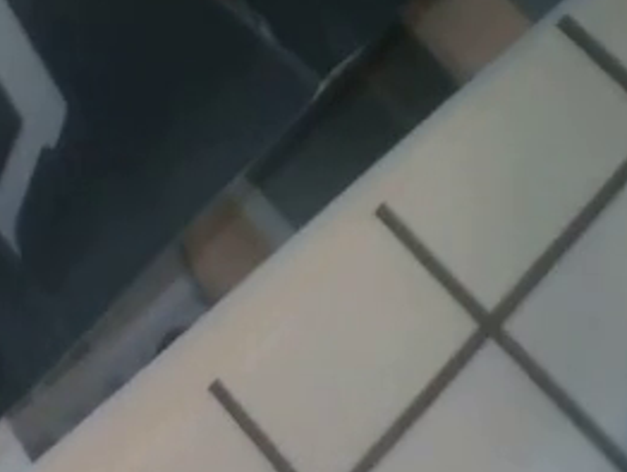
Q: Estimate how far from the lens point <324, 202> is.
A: 0.19 m.
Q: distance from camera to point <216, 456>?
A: 0.24 m.
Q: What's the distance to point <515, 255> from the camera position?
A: 0.22 m.
